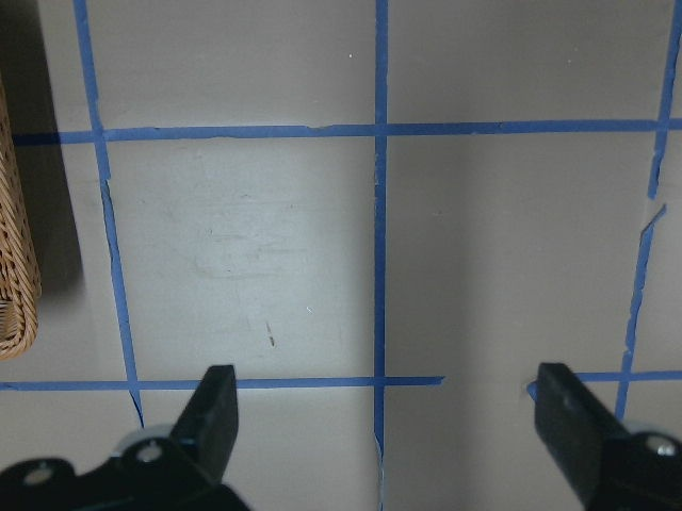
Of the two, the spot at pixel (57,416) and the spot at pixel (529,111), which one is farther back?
spot at pixel (57,416)

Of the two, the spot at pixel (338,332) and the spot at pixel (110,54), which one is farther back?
spot at pixel (338,332)

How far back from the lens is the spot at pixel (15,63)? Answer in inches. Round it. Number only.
16

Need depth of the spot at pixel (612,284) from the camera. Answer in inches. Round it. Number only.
18

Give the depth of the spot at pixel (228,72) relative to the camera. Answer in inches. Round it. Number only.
16

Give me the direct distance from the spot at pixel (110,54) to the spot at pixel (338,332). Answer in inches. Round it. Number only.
12

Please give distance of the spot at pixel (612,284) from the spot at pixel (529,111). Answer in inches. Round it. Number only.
7

